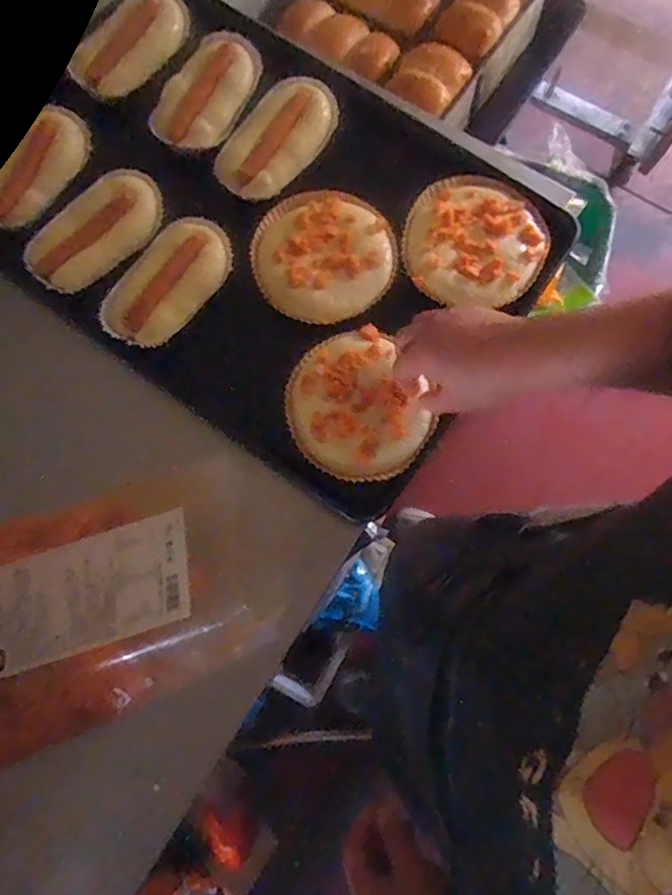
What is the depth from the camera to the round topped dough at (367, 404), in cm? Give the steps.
Edge pixels: (317, 344), (392, 478)
Actual span across the line of sight ~ 15.3 cm
Span in pixels = sqrt((392 - 317)**2 + (478 - 344)**2) = 154 px
Focal length ~ 580 px
Distance from the camera = focal length * actual span / span in pixels = 580 * 15.3 / 154 = 57.6 cm
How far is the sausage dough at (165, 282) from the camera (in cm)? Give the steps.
Edge pixels: (219, 226), (117, 339)
Actual span across the line of sight ~ 15.9 cm
Span in pixels = sqrt((219 - 117)**2 + (339 - 226)**2) = 152 px
Distance from the camera = focal length * actual span / span in pixels = 580 * 15.9 / 152 = 60.7 cm
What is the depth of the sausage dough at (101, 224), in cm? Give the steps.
Edge pixels: (35, 279), (154, 182)
Actual span across the line of sight ~ 16.4 cm
Span in pixels = sqrt((154 - 35)**2 + (279 - 182)**2) = 154 px
Distance from the camera = focal length * actual span / span in pixels = 580 * 16.4 / 154 = 61.8 cm
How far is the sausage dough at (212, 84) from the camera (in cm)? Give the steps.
Edge pixels: (240, 35), (174, 147)
Actual span across the line of sight ~ 14.7 cm
Span in pixels = sqrt((240 - 174)**2 + (147 - 35)**2) = 130 px
Distance from the camera = focal length * actual span / span in pixels = 580 * 14.7 / 130 = 65.6 cm
